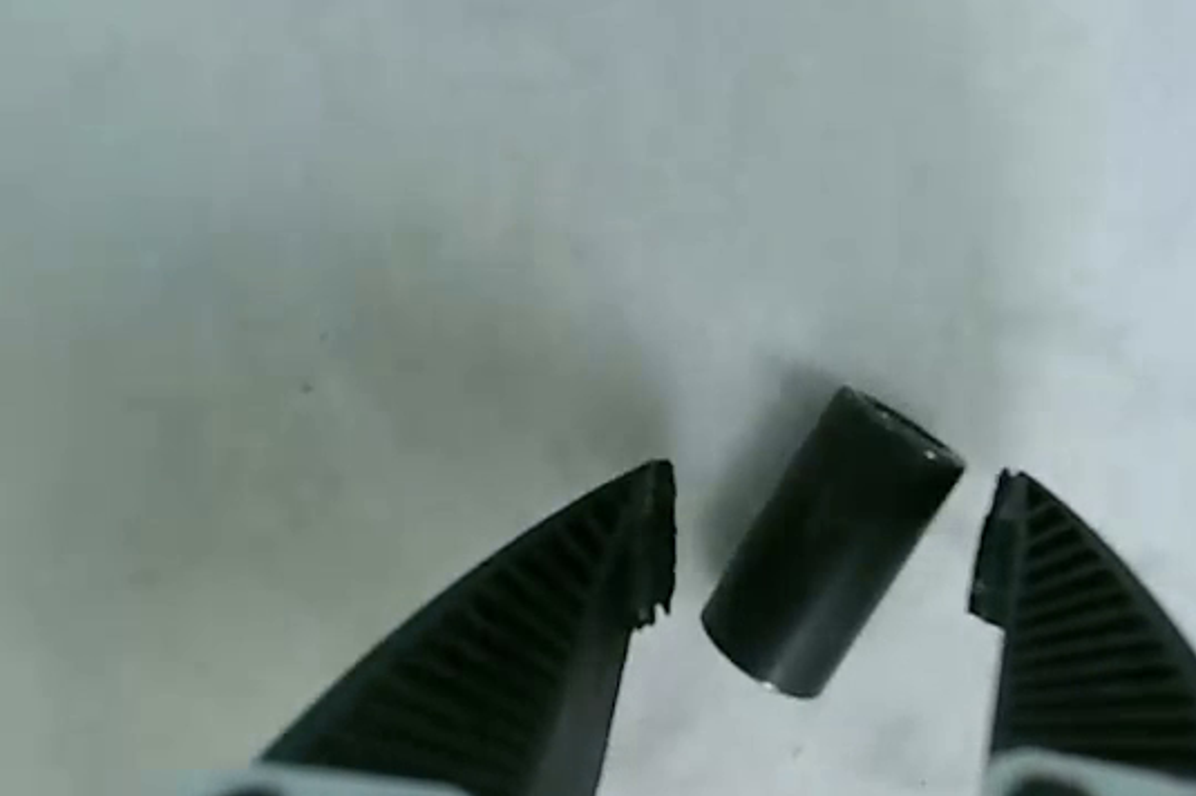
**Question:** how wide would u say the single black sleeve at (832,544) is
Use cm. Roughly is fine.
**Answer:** approximately 2 centimetres

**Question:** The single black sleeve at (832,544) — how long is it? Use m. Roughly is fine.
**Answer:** approximately 0.04 metres

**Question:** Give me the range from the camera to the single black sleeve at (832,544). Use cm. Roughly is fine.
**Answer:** approximately 12 centimetres

